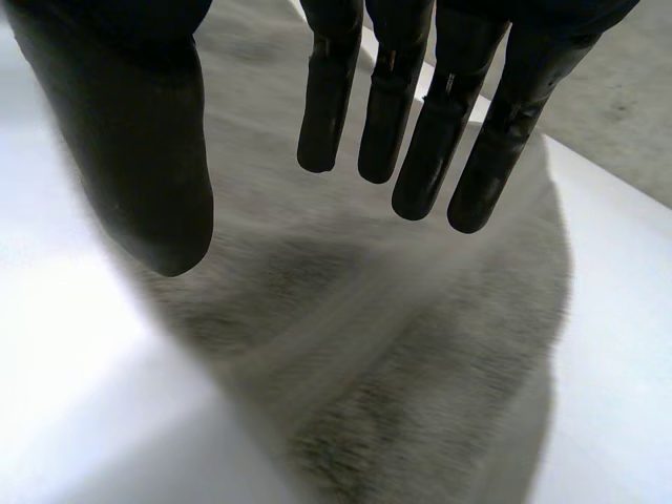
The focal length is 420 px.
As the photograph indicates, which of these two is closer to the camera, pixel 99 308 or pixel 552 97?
pixel 99 308

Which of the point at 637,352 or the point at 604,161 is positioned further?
the point at 604,161

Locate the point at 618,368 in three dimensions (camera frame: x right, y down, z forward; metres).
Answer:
(0.193, 0.080, 0.276)

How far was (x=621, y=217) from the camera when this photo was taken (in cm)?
47.0

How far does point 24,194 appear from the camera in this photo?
0.770 feet

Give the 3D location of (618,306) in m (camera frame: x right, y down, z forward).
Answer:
(0.226, 0.045, 0.323)

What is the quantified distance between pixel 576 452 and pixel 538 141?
0.471 meters

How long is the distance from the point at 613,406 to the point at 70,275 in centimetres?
31.9

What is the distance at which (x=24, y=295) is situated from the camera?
0.192 metres

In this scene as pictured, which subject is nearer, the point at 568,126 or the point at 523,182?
the point at 523,182

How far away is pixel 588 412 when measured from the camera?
0.801 feet

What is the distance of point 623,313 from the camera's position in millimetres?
318

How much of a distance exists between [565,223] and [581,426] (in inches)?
8.88

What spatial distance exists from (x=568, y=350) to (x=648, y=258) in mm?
211

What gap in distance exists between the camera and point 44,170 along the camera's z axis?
0.823ft

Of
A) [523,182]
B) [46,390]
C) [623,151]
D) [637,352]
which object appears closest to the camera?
[46,390]

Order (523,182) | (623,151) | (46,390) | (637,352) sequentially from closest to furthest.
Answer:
1. (46,390)
2. (637,352)
3. (523,182)
4. (623,151)

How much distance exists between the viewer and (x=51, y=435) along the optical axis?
15.9 cm

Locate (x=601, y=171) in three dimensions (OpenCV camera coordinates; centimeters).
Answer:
(38.1, -10.9, 58.1)

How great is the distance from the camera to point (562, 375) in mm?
258

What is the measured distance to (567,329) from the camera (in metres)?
0.288

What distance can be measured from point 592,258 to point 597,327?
9.1 centimetres

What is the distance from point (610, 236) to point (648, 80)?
28.2 centimetres
